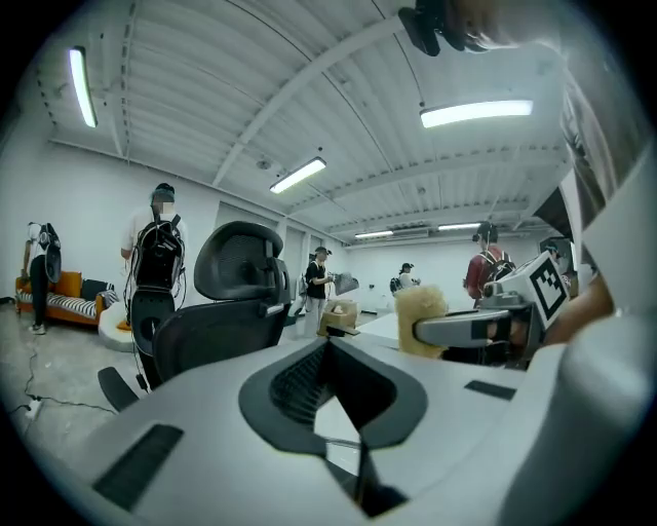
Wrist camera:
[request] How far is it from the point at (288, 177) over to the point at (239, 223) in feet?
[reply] Approx. 7.3 feet.
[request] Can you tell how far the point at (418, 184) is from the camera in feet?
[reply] Approx. 7.9 feet.
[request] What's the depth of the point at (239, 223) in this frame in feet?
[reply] Approx. 1.0 feet.
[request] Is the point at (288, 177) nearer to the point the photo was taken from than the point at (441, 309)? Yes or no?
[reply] No.
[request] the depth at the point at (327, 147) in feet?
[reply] Approx. 6.3 feet.
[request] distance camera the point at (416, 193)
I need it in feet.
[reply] Approx. 8.9 feet.
